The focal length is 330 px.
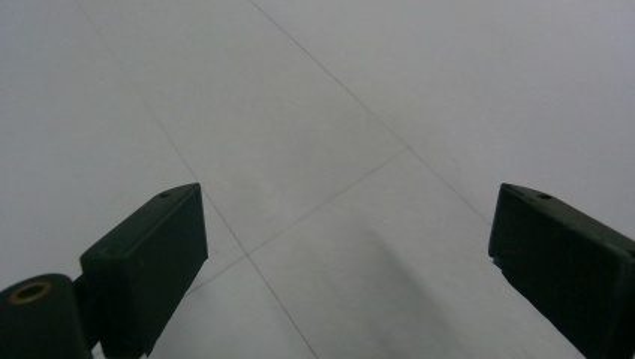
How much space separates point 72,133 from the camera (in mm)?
155

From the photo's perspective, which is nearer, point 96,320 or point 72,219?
point 96,320

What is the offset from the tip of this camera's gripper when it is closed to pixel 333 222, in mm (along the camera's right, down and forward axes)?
(-2, 12, 31)

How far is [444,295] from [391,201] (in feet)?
0.147

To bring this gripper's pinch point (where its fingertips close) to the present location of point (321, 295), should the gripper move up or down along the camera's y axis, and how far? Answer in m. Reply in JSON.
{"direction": "down", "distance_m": 0.039}

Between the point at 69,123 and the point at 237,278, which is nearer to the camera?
the point at 237,278

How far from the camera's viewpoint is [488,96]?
18.9cm

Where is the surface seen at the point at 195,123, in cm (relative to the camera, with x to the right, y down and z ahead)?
(-6.1, -2.8, 16.4)

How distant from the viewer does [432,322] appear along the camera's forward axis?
0.409ft

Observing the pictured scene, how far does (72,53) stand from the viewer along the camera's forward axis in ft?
0.591

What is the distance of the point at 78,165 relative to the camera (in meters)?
0.147

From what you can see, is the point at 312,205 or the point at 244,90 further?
the point at 244,90

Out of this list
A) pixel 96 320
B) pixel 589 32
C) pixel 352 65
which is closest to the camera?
pixel 96 320

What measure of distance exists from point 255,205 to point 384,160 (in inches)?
2.61

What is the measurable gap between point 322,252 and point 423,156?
0.072 meters

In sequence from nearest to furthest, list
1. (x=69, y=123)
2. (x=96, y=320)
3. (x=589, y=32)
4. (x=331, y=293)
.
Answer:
(x=96, y=320) < (x=331, y=293) < (x=69, y=123) < (x=589, y=32)

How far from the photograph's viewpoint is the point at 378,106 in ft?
0.586

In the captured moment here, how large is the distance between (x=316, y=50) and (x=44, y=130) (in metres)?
0.148

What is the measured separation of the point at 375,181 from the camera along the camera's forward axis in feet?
0.508

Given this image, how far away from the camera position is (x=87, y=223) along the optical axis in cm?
13.4

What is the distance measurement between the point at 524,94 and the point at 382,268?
0.142 m

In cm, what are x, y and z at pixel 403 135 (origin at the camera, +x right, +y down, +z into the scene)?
(4.5, -2.3, 17.0)

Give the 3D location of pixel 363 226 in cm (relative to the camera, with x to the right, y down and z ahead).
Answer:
(2.0, 2.1, 14.3)

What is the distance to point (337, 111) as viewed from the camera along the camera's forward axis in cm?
17.5

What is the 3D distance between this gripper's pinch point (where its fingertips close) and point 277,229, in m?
0.040

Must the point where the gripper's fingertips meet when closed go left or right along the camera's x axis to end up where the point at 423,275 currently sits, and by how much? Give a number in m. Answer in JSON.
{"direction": "right", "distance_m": 0.035}
